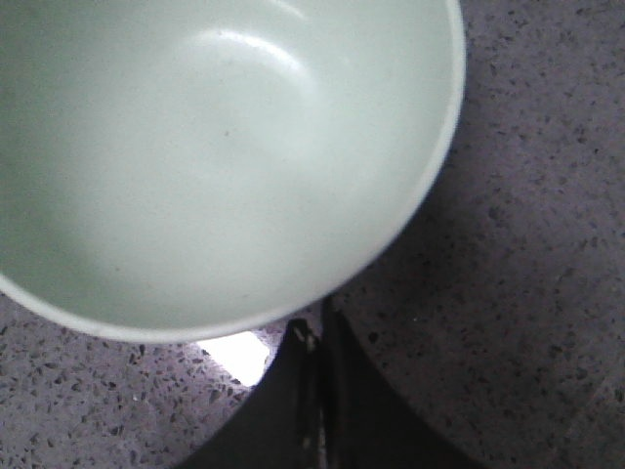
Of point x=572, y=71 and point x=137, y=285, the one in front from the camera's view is point x=137, y=285.
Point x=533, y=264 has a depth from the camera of 155 mm.
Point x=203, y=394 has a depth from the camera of 154 mm.
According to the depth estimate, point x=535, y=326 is 152 mm from the camera.
